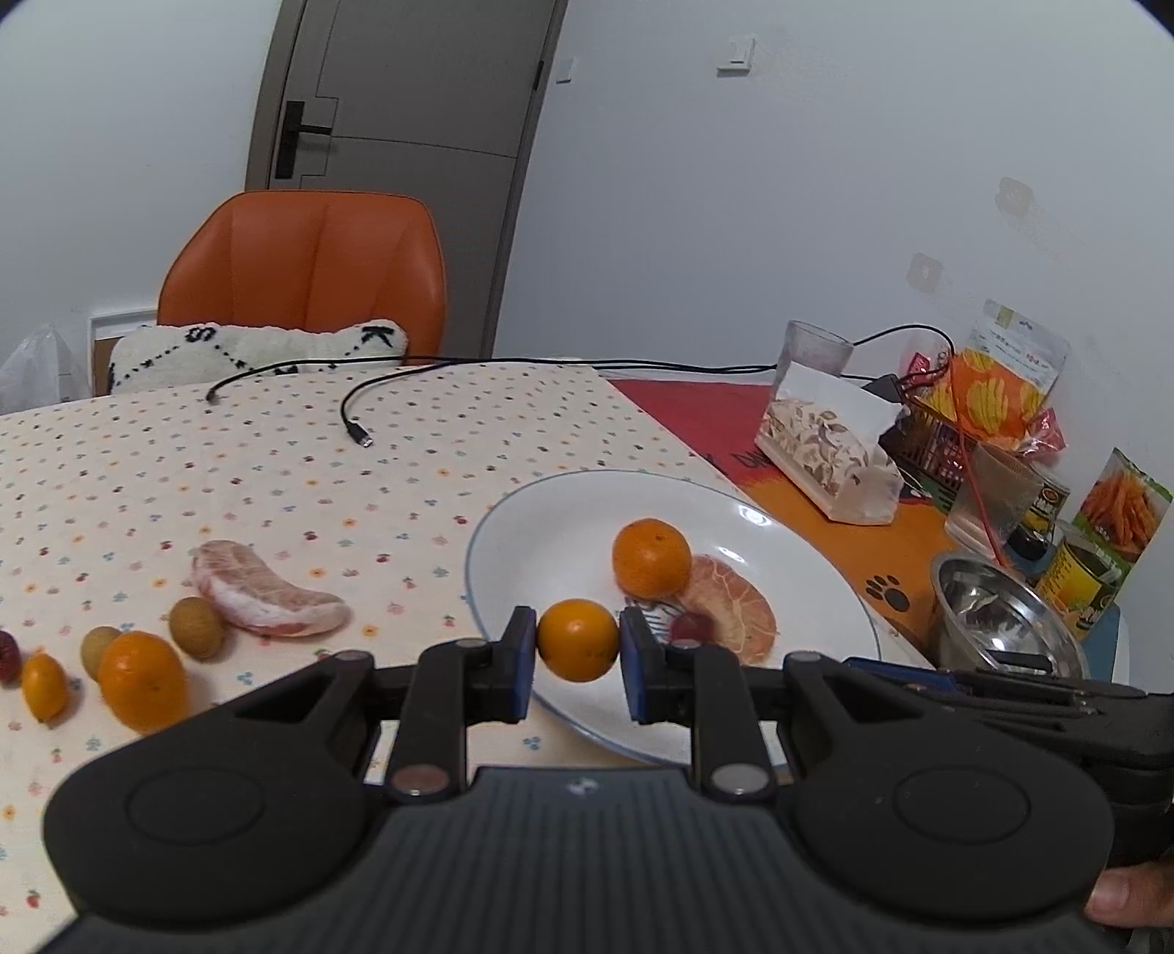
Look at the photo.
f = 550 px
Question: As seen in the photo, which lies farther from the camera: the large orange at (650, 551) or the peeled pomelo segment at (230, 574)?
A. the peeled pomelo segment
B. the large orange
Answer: B

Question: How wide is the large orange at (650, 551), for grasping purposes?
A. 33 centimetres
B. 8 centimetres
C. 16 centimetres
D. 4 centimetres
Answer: D

